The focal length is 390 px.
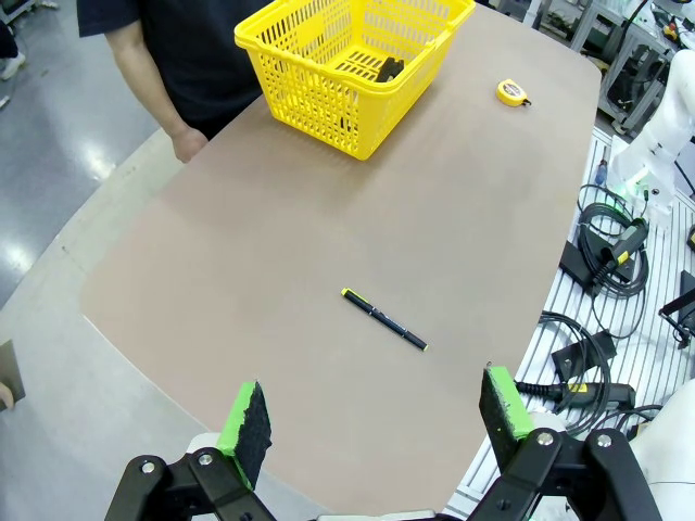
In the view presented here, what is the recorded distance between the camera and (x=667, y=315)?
59.5 centimetres

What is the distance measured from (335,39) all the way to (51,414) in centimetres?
162.6

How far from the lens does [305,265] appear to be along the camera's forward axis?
537mm

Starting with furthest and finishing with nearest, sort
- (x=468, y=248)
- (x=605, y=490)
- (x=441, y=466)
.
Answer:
(x=468, y=248) → (x=441, y=466) → (x=605, y=490)

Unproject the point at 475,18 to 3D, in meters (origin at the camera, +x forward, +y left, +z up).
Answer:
(0.857, -0.337, 0.643)

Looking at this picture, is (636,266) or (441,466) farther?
(636,266)

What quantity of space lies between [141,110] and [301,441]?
209.4 cm

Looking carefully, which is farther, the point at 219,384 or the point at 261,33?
the point at 261,33

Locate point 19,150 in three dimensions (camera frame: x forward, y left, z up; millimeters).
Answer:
(1741, 2016, 698)

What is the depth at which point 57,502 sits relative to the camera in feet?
3.35

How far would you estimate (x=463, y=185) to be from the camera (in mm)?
612

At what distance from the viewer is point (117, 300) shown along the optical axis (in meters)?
0.50

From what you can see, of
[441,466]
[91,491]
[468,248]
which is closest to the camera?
[441,466]

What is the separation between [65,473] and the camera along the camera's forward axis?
1081 millimetres

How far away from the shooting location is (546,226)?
0.59 m

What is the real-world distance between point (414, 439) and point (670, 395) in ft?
2.14

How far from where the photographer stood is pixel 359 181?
60.0cm

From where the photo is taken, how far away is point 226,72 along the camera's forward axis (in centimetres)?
72.5

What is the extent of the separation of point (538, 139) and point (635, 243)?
33.5 cm

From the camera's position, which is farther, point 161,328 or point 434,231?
point 434,231

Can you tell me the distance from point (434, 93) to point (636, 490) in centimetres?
75.1

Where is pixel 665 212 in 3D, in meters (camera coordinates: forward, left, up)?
(0.781, -0.830, 0.134)

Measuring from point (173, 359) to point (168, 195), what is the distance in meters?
0.26
